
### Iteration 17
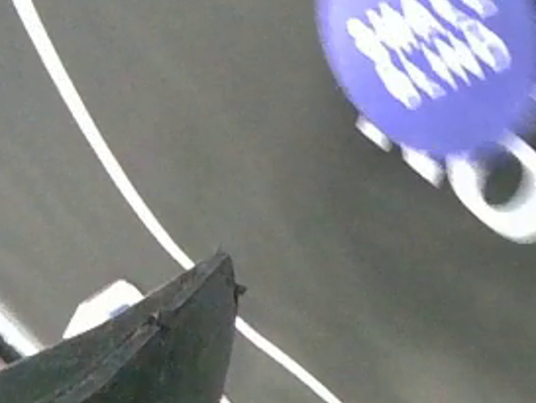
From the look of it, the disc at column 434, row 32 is 14 cm from the camera.

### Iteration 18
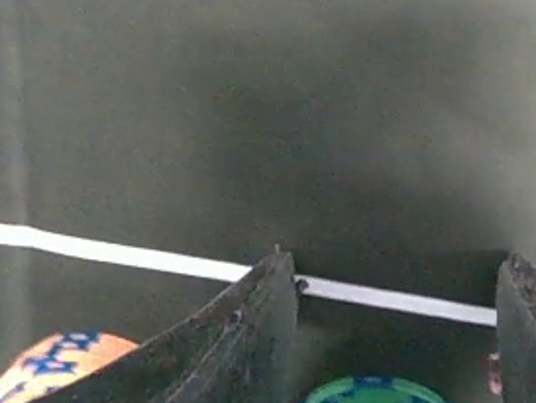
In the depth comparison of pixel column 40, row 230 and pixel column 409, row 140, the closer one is pixel column 409, row 140.
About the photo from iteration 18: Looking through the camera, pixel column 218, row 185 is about 15 cm away.

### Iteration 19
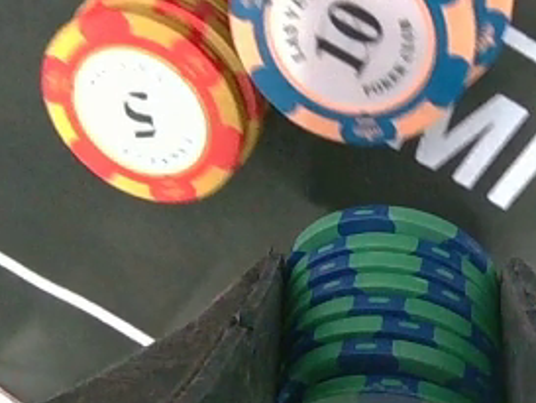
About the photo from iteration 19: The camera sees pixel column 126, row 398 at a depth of 8 cm.
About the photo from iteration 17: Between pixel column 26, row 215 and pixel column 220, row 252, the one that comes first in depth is pixel column 220, row 252.
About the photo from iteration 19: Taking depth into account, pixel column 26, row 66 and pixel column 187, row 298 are 7 cm apart.
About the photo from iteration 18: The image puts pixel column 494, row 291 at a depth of 15 cm.
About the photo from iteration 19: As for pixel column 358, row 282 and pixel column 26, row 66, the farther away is pixel column 26, row 66.
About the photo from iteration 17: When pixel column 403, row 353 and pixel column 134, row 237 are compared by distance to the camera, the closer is pixel column 403, row 353.
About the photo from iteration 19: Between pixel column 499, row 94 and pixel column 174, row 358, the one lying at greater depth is pixel column 499, row 94.
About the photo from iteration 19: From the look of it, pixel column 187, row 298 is 20 cm from the camera.
